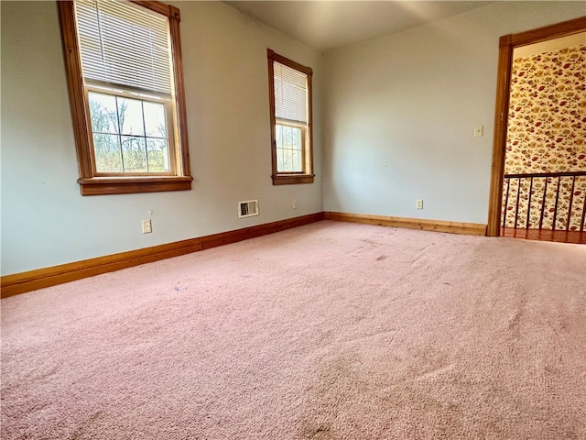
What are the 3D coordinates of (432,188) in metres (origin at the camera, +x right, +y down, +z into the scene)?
(1.72, -0.39, 3.55)

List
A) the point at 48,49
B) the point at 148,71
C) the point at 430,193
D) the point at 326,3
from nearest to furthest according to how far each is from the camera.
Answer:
the point at 48,49 → the point at 148,71 → the point at 326,3 → the point at 430,193

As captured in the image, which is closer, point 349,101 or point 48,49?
point 48,49

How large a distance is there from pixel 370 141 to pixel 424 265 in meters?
2.20

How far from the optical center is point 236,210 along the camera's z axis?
3.17m

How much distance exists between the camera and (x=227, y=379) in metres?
1.05

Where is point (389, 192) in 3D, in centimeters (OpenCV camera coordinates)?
(130, -38, 388)

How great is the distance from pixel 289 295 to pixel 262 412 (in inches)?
34.9

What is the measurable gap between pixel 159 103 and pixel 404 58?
115 inches

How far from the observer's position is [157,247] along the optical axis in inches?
99.7

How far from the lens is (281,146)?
378cm

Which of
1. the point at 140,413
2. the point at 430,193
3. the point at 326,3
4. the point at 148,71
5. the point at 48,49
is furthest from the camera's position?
the point at 430,193

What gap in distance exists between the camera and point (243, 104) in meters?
3.15

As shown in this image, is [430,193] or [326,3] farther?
[430,193]

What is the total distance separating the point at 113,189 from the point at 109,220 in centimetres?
24

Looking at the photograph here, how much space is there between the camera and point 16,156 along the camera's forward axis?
1.81 metres

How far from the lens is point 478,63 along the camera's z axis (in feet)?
10.2

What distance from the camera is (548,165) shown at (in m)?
4.48

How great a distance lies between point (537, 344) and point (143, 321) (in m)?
1.83

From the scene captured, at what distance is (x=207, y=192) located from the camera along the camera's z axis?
9.43ft

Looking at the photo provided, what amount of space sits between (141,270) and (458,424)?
2.22 metres

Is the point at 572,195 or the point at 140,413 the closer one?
the point at 140,413

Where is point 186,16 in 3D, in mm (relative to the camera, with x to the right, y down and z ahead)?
(-951, -1816, 2568)
